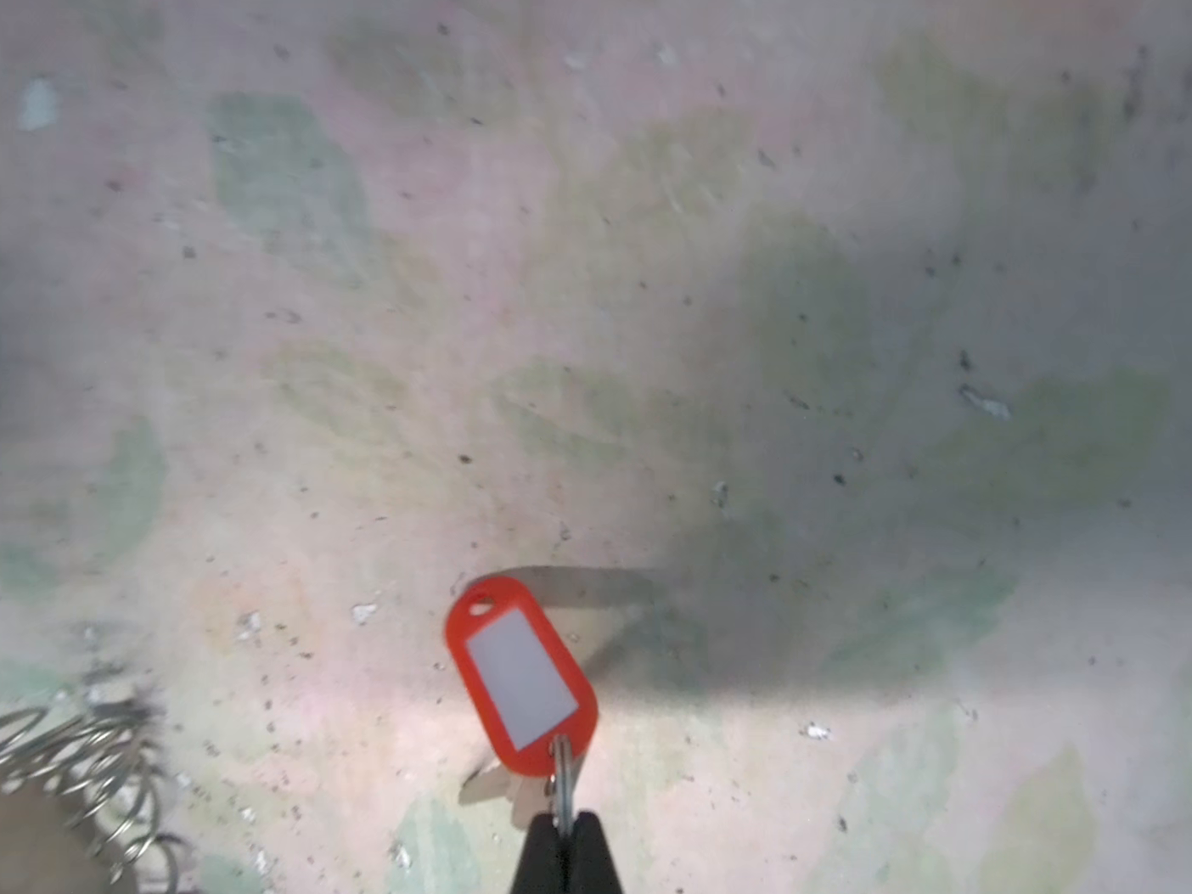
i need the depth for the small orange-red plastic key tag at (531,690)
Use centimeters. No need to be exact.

That's 12 cm.

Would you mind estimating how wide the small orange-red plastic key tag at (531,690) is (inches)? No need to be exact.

roughly 1 in

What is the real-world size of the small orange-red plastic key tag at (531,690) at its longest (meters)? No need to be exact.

It comes to about 0.04 m.

